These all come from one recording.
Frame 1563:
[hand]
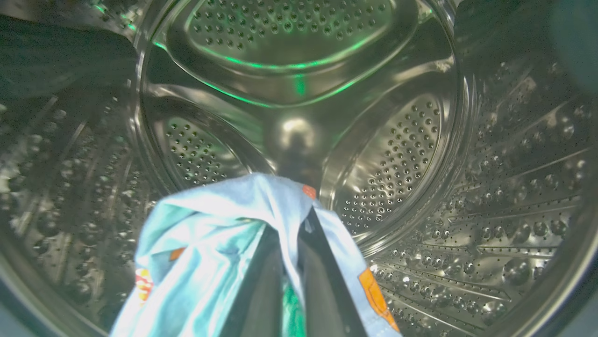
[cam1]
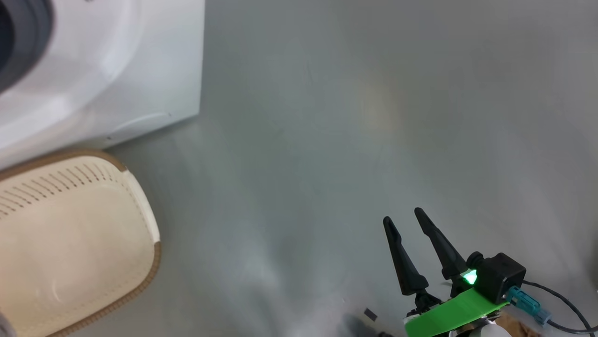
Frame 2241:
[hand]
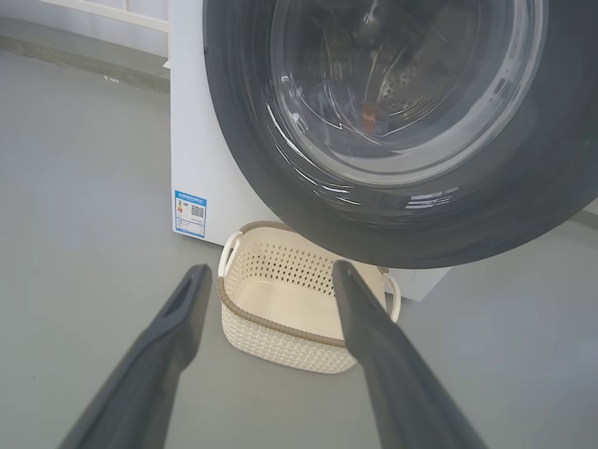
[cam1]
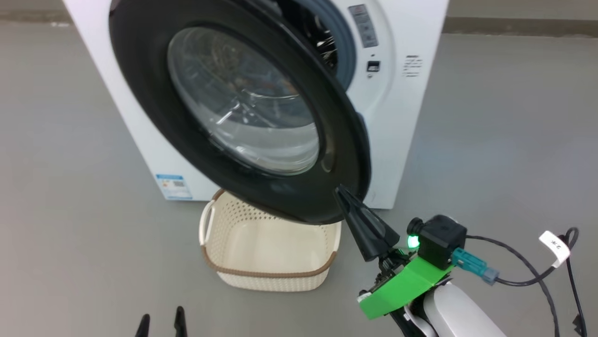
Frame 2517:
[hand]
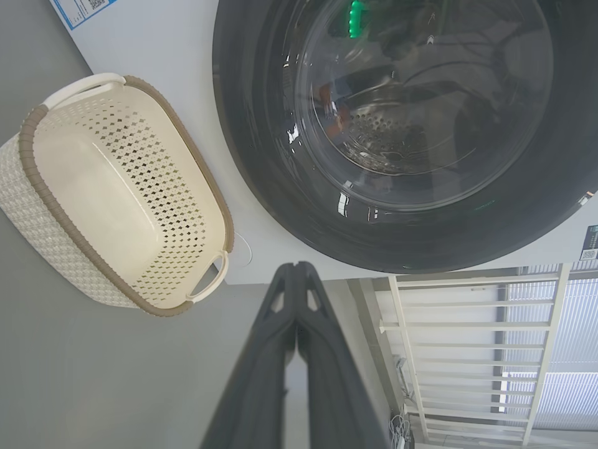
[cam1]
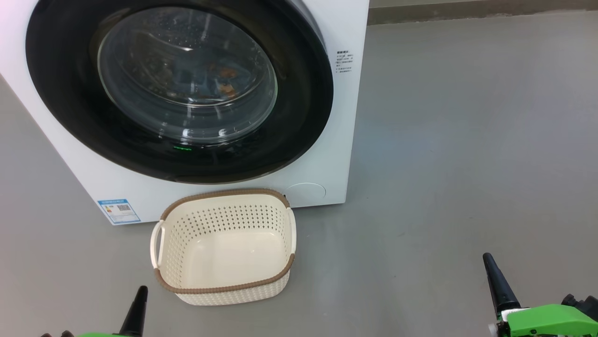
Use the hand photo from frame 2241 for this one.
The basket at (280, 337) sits 414 millimeters from the camera.
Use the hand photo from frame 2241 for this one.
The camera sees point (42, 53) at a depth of 984 millimeters.
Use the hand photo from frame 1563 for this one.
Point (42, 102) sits 190 millimeters from the camera.
